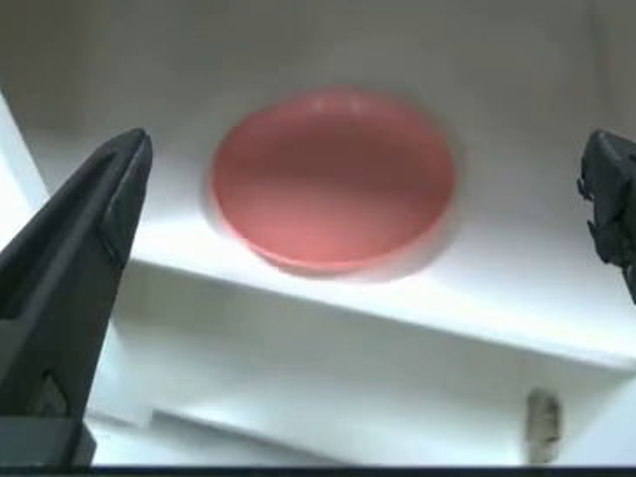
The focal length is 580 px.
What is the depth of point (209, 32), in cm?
54.4
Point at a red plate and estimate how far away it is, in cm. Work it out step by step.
Location: (333, 179)
Edge pixels: (209, 182), (456, 182)
Apparent size = 456 − 209 = 247 px
True size ≈ 16.9 cm
Distance from the camera = focal length × true size ÷ apparent size = 580 × 16.9 ÷ 247 = 39.7 cm
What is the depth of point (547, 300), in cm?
35.1
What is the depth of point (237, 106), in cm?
47.0
